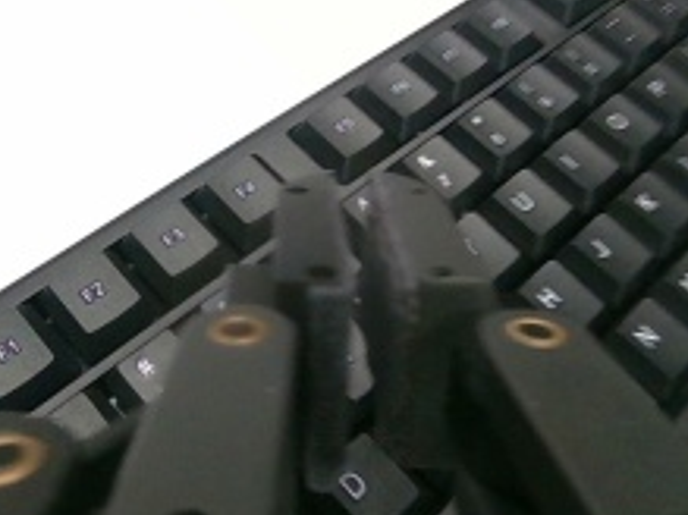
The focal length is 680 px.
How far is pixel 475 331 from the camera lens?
7.7 centimetres

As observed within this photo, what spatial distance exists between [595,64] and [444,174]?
5.8cm

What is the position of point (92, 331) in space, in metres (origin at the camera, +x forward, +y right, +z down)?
(0.120, -0.046, 0.013)

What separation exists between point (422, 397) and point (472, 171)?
0.266ft

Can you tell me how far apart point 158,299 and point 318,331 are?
2.33 inches

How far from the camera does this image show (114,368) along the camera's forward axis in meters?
0.118

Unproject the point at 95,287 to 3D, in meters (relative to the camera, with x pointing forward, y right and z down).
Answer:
(0.125, -0.047, 0.006)

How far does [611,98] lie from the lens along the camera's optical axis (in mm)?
173

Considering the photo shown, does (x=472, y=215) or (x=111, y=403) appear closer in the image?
(x=111, y=403)

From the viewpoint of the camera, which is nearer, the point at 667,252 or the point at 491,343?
the point at 491,343

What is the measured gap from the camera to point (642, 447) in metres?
0.060

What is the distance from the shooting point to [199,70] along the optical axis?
7.42 inches

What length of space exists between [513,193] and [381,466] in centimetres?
6.9

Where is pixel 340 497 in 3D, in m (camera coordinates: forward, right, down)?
(0.113, -0.001, 0.041)

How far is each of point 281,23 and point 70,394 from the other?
131 mm

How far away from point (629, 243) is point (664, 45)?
0.234 feet

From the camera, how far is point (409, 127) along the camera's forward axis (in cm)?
15.9

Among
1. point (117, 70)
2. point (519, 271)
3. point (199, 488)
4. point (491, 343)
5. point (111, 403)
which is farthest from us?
point (117, 70)

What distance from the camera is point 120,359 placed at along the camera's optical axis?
121 mm

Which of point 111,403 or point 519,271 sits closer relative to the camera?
point 111,403

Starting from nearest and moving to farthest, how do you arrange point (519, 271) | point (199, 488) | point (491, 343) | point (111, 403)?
point (199, 488) → point (491, 343) → point (111, 403) → point (519, 271)

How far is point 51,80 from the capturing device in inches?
7.03

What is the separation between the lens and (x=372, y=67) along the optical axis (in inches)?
6.69
